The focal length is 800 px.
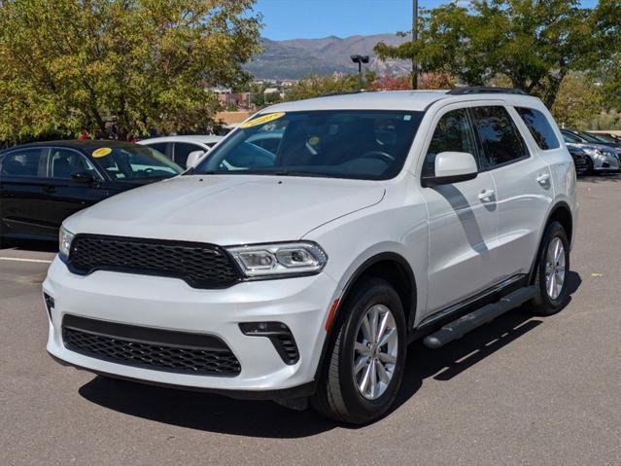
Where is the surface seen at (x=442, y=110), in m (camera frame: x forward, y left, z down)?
(5.38, -0.89, -0.83)

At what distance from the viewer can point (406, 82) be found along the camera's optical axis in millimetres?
42500

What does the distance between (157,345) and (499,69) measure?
21717mm

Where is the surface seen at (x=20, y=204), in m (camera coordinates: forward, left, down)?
(10.48, 3.81, -0.37)

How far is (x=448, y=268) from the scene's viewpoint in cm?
500

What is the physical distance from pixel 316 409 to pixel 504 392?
134cm

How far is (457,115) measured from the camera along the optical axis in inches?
221

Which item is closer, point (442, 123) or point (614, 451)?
point (614, 451)

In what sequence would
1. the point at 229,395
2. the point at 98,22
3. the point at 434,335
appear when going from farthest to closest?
1. the point at 98,22
2. the point at 434,335
3. the point at 229,395

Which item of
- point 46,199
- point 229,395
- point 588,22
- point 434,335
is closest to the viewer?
point 229,395

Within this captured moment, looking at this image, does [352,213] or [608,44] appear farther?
[608,44]

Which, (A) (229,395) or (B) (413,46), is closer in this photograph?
(A) (229,395)

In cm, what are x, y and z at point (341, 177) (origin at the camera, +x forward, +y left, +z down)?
(489, -19, -34)

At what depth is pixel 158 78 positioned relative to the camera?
61.0 ft

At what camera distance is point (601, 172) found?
26.5 metres

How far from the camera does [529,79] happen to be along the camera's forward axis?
24297 mm

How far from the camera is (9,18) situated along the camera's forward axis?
18391 millimetres

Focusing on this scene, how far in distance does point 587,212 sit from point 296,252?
12.1m

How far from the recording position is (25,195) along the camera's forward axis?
10.4 metres

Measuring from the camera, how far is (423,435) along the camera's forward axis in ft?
13.9

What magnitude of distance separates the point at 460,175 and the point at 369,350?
4.21ft

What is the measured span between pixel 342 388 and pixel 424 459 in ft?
1.76

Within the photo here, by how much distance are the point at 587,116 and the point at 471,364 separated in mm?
49001
